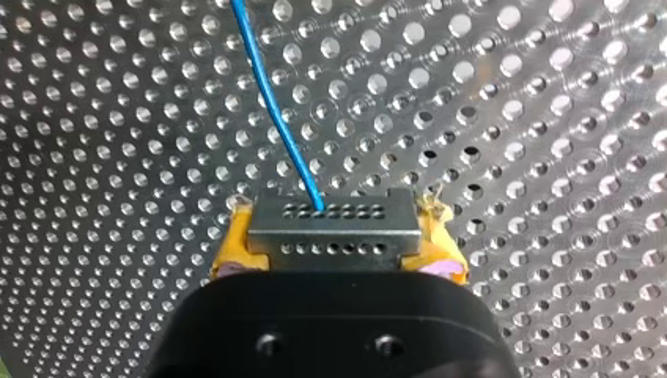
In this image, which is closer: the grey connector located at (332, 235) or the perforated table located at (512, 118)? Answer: the grey connector
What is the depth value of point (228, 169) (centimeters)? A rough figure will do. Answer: The camera is 27 centimeters from point (228, 169).
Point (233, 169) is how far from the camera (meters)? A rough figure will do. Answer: I'd estimate 0.27 meters.
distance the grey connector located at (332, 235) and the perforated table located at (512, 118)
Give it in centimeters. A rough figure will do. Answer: 14 centimeters or so.
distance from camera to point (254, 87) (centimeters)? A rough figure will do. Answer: The camera is 25 centimeters from point (254, 87).
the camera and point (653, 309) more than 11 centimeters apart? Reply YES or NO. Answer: YES
